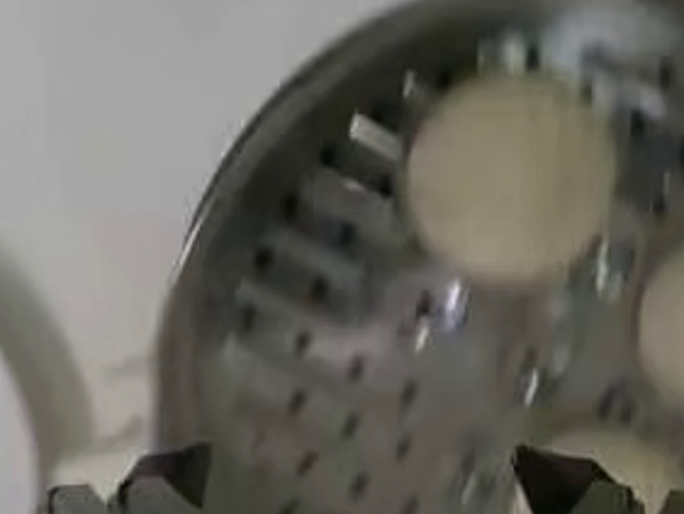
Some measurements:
(1) Can you tell how far the steamer at (x=273, y=288) is from the camera (meters)? Reply in plain English.
Solution: Roughly 0.313 m.
(2) From the camera, how far is pixel (x=23, y=293) (meters)? Reply in plain English.
Solution: The depth is 0.445 m.
(3) Give me the depth of pixel (x=419, y=303). (Unit: meters) Reply in plain English.
Solution: Pixel (x=419, y=303) sits about 0.322 m away.
(4) How much distance separates the camera from pixel (x=268, y=400) (meters)? Reply in plain English.
Solution: 0.321 m, roughly.
(5) What is the Euclidean distance between the steamer at (x=273, y=288) and pixel (x=466, y=325) (meters)? Reply in plain English.
Solution: Close to 0.080 m.
(6) Work out how far pixel (x=466, y=325) is from the camera's viewpoint. (Unit: meters) Reply in plain English.
Solution: That's 0.326 m.
(7) Which is the more faraway one, pixel (x=597, y=356) or pixel (x=568, y=191)? Reply in plain English.
Solution: pixel (x=597, y=356)
(8) What is the depth value of pixel (x=200, y=98) (meters)? Reply in plain English.
Solution: The depth is 0.438 m.
